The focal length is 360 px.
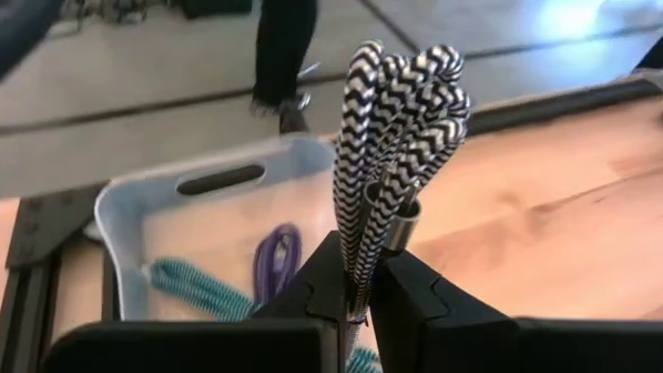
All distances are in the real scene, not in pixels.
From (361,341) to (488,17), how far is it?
9.994 ft

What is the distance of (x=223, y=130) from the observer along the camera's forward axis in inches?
66.50

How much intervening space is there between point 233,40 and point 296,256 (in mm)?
2310

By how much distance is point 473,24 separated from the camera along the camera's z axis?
257.1 centimetres

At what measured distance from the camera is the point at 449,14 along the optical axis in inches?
104.77

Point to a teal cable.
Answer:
[195, 290]

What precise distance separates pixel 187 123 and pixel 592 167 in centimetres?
166.9

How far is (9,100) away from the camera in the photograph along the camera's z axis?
172.6 cm

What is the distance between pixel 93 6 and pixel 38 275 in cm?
283.0

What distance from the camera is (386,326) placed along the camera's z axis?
8.0cm

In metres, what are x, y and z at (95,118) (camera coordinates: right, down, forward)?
(-1.128, -0.326, 1.687)

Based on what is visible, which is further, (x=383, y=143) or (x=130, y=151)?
(x=130, y=151)

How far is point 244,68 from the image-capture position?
2.05 meters

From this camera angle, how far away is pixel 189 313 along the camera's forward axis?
8.91 inches

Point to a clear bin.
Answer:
[134, 223]

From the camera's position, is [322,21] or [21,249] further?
[322,21]

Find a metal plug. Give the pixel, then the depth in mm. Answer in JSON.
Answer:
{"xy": [404, 223], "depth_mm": 74}

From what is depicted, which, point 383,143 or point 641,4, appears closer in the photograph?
point 383,143

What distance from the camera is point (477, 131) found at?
370 millimetres

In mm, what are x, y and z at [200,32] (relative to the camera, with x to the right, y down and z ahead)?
(-848, -991, 2295)

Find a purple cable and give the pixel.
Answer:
(278,256)
